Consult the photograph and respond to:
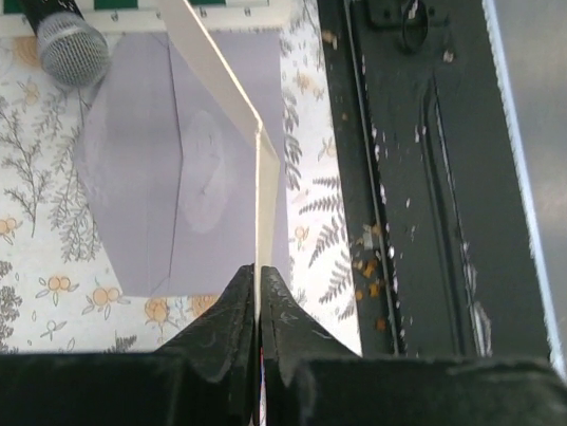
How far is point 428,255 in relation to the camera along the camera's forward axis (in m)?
0.371

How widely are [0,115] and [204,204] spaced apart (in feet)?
0.588

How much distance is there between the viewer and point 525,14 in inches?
16.42

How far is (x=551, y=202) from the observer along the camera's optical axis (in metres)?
0.389

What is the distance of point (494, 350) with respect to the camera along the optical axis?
1.187 ft

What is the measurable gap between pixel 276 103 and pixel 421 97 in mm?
125

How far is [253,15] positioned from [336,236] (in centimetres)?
20.2

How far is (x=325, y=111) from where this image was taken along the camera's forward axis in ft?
1.259

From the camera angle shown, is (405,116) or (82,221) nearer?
(82,221)

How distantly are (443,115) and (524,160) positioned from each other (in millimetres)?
78

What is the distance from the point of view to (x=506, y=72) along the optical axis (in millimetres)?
405

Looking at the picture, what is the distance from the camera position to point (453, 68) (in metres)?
0.399

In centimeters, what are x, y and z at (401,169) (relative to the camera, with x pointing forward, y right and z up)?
(38.1, 9.8, 3.6)

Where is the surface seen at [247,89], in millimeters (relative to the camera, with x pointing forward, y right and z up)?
(380, -30, 103)

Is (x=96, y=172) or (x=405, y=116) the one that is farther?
(x=405, y=116)

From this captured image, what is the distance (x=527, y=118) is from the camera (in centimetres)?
40.0

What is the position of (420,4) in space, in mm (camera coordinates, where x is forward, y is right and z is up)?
(401, 119, 181)

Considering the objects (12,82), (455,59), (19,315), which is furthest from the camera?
(455,59)

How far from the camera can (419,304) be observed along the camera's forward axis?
36.4 centimetres

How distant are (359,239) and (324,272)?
1.81 inches

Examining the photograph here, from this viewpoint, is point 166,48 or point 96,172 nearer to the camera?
point 96,172

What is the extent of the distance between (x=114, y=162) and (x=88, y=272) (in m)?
0.088

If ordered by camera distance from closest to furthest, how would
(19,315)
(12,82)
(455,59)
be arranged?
(19,315)
(12,82)
(455,59)
